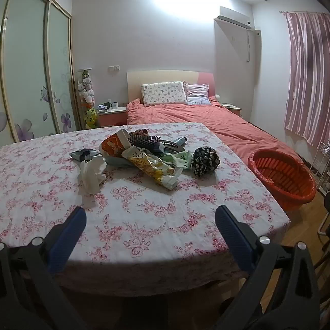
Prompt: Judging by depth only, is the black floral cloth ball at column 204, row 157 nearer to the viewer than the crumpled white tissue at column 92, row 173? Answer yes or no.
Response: No.

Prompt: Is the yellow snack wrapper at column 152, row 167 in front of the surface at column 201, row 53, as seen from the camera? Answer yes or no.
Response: Yes.

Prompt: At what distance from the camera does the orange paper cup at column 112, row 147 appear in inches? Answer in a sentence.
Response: The range from the camera to the orange paper cup at column 112, row 147 is 14.5 inches.

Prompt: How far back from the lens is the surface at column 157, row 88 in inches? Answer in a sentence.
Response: The distance between the lens and the surface at column 157, row 88 is 83.4 inches.

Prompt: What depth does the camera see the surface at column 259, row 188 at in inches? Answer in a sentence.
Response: Relative to the camera, the surface at column 259, row 188 sits at a depth of 12.5 inches.

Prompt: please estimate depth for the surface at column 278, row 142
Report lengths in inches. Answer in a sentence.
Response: Measured from the camera, the surface at column 278, row 142 is 47.4 inches away.

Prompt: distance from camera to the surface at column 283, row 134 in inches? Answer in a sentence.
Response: The scene depth at the surface at column 283, row 134 is 86.7 inches.

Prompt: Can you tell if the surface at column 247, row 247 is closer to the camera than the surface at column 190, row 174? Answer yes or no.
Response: Yes.

